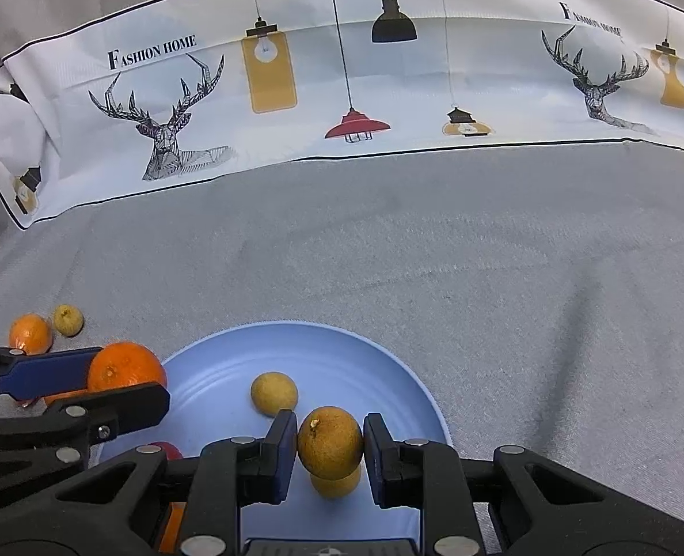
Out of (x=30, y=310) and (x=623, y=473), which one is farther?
(x=30, y=310)

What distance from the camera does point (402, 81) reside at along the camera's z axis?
537 millimetres

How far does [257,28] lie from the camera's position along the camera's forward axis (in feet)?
1.626

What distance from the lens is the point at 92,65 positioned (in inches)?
19.04

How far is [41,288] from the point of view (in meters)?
0.366

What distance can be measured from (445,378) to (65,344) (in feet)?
0.992

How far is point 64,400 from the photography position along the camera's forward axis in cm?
12.5

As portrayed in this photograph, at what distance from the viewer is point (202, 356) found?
10.55 inches

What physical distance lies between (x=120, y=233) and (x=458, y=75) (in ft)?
1.524

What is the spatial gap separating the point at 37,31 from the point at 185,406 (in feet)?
1.942

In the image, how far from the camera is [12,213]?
17.81 inches

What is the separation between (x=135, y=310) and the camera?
334mm

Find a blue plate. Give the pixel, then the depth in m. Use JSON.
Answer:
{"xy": [369, 360], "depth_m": 0.257}

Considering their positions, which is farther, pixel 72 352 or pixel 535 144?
pixel 535 144

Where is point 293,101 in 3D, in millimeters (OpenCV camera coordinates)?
(-62, -236, 545)

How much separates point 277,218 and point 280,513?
27.1cm

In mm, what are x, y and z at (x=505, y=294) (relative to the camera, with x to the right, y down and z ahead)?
(124, 10, 314)

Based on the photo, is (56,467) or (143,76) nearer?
(56,467)

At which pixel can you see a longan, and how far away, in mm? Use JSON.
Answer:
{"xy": [329, 441], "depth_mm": 128}
